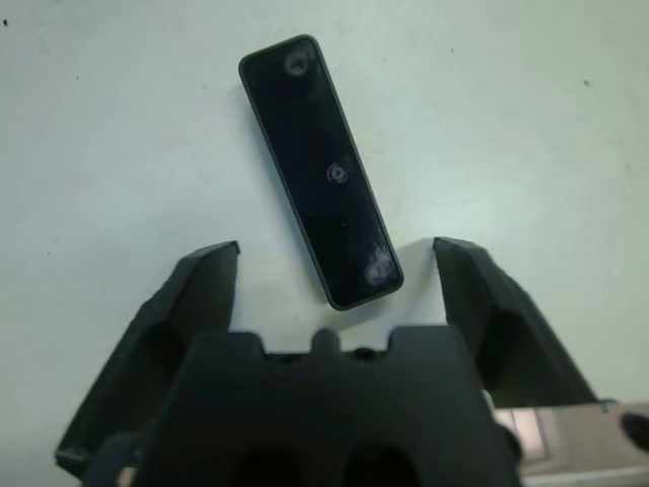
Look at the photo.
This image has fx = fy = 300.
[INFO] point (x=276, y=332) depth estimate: 116 mm
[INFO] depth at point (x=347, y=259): 103 mm
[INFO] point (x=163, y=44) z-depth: 106 mm
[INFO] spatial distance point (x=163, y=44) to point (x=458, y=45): 107 mm
